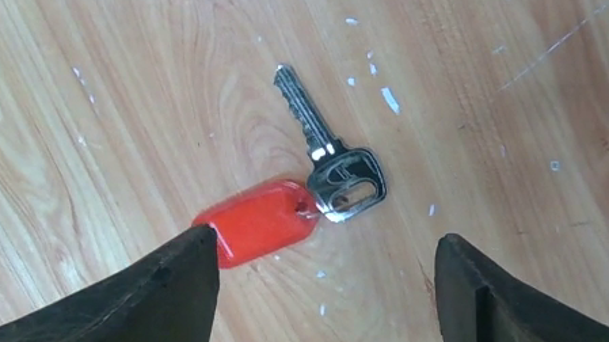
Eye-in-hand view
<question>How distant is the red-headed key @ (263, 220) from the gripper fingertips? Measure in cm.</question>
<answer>Approximately 5.0 centimeters</answer>
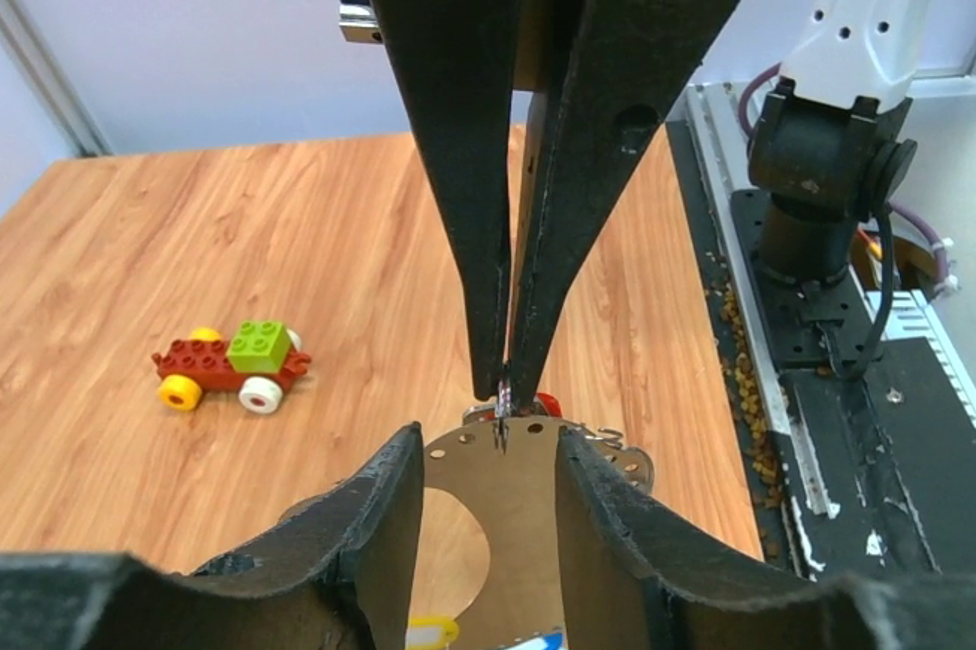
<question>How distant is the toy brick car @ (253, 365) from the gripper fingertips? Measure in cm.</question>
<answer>Approximately 33.7 centimeters</answer>
